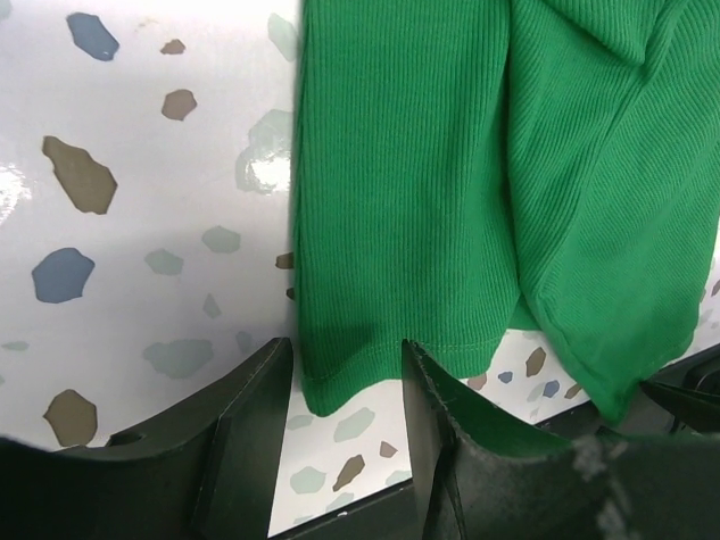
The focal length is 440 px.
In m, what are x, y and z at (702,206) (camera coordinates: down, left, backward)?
(-0.032, -0.173, -0.219)

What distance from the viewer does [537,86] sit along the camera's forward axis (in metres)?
0.135

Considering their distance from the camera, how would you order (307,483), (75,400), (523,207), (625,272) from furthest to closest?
(625,272) → (307,483) → (523,207) → (75,400)

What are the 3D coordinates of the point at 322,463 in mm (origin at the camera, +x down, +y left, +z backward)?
(82, 16, -186)

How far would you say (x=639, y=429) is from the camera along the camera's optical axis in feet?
1.085

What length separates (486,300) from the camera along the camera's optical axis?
16.6 centimetres

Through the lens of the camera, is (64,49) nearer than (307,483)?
Yes

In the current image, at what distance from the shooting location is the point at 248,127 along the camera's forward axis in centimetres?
11.7

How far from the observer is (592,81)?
148 millimetres

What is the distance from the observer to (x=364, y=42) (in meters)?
0.117

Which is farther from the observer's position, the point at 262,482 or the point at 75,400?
the point at 75,400

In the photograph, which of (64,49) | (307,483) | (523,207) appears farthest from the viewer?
(307,483)

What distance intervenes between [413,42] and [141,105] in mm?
74

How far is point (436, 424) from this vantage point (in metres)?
0.078

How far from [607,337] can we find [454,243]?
13.8 centimetres

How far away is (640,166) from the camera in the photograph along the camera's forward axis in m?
0.179

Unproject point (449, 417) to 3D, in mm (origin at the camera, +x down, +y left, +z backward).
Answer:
(27, -17, -81)

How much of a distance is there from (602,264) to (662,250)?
0.181 feet

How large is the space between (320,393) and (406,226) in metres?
0.066

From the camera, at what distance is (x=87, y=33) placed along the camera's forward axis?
95 mm

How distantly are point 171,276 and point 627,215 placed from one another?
0.181 meters

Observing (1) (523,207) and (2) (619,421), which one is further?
(2) (619,421)

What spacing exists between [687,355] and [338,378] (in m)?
0.308
